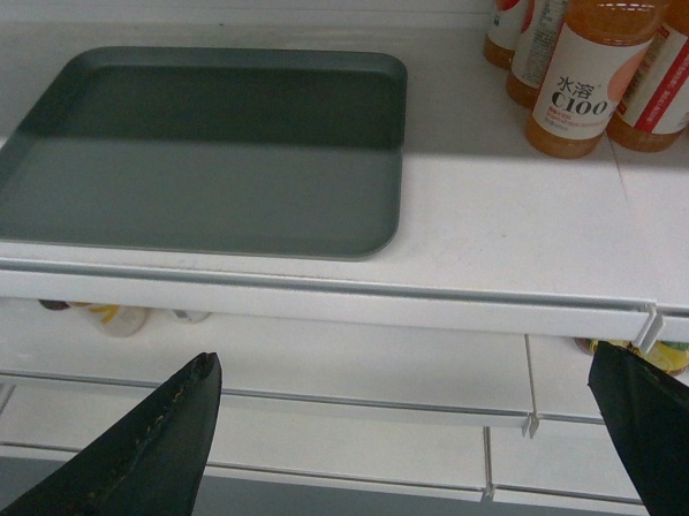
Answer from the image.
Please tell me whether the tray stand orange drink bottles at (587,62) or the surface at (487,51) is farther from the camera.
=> the surface at (487,51)
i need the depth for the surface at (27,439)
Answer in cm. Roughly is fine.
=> ~82 centimeters
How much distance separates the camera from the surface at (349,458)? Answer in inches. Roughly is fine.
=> ~30 inches
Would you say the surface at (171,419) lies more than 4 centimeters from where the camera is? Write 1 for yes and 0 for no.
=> 1
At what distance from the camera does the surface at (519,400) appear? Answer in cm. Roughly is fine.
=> ~55 centimeters
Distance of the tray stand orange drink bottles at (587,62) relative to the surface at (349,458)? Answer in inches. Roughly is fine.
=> ~26 inches
